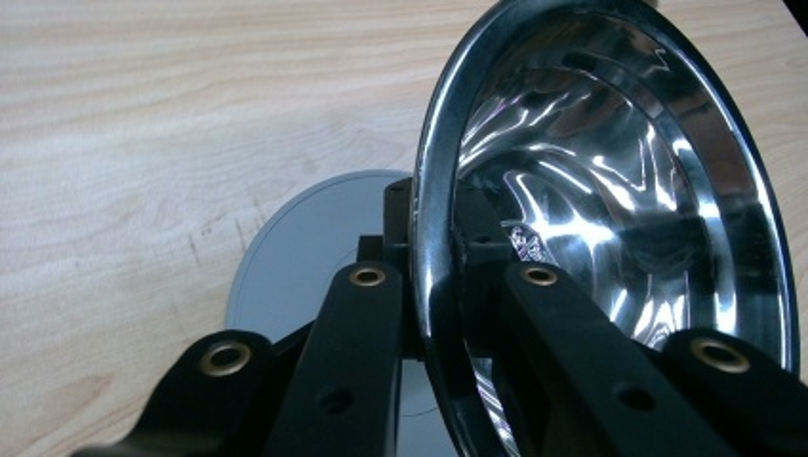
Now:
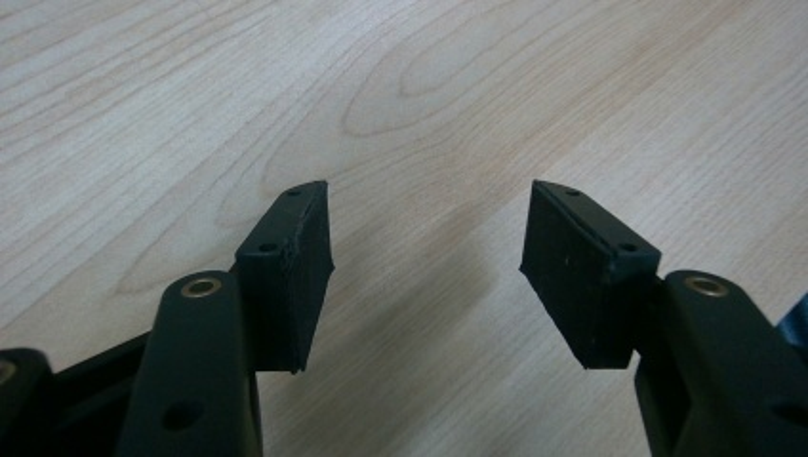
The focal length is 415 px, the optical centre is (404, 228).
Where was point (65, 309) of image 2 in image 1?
out of view
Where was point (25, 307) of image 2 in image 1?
out of view
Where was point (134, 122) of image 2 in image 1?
out of view
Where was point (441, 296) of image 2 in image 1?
out of view
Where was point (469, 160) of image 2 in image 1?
out of view
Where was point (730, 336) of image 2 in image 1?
on the gripper
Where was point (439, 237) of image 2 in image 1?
out of view
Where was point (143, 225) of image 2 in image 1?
out of view
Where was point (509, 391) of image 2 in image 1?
out of view
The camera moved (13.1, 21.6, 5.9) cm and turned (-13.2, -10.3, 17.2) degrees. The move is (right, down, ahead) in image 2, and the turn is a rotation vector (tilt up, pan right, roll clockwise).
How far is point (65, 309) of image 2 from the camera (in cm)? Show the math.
Match in image 1: out of view, so can't triangulate
Depth by eye ≈ 10.9 cm
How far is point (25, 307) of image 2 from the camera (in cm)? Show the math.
Match in image 1: out of view, so can't triangulate
Depth by eye ≈ 10.8 cm
